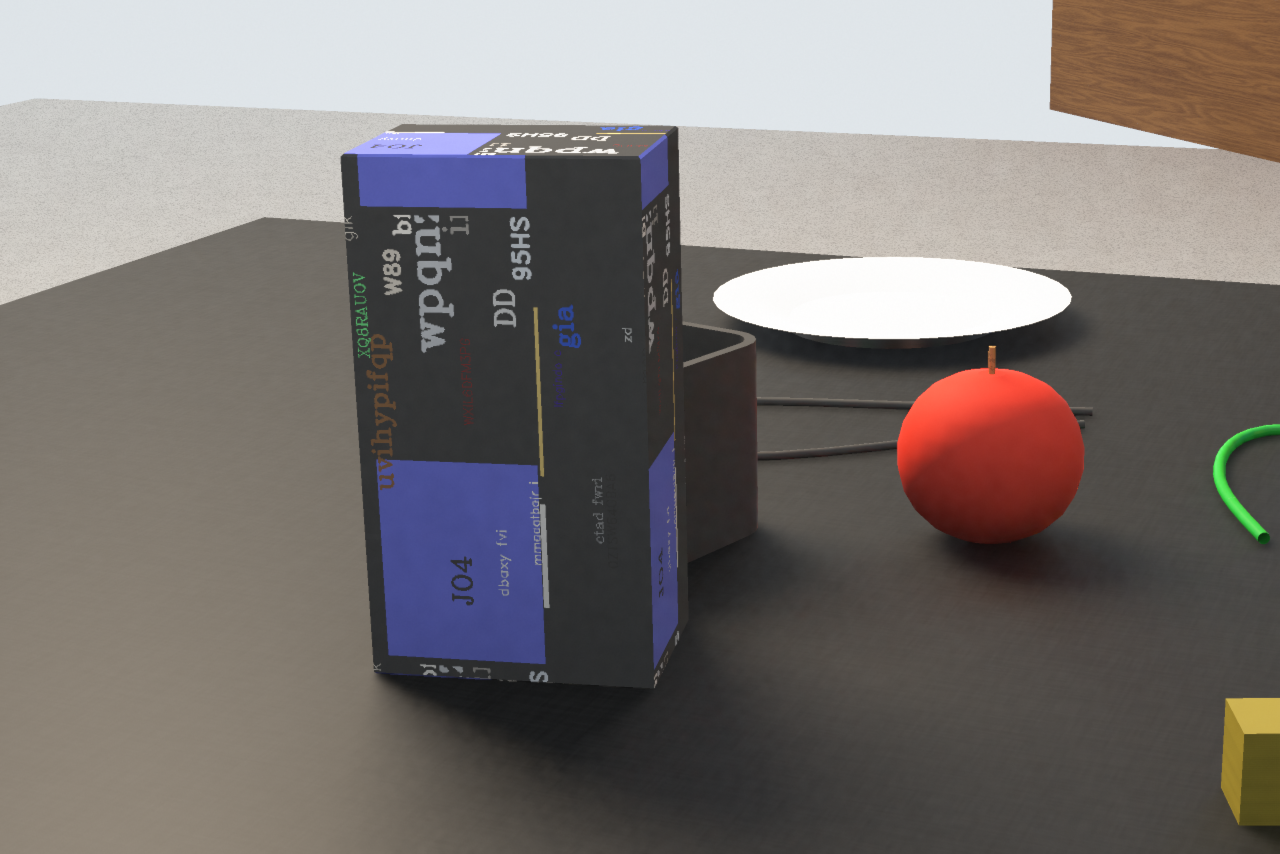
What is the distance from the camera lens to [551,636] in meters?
0.694

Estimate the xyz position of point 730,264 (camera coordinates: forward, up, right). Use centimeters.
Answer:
(128.9, 9.5, 5.3)

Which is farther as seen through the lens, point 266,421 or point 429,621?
point 266,421

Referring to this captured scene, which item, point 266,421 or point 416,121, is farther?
point 416,121

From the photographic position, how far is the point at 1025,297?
1.143 m

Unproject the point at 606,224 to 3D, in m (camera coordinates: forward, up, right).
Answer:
(0.652, 0.060, -0.010)

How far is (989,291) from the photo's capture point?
1.169 metres

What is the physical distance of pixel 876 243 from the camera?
14.593 feet

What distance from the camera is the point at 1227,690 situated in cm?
68.1

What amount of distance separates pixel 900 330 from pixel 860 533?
299 millimetres

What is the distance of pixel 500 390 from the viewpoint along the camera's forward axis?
674mm

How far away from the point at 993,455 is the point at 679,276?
0.145m

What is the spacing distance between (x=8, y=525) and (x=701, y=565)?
0.915 feet

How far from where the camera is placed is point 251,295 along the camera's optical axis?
48.97 inches

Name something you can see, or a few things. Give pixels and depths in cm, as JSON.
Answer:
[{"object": "box", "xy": [520, 399], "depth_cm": 67.4}]

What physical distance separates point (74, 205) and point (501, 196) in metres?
4.630

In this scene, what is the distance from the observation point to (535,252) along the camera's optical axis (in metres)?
0.659
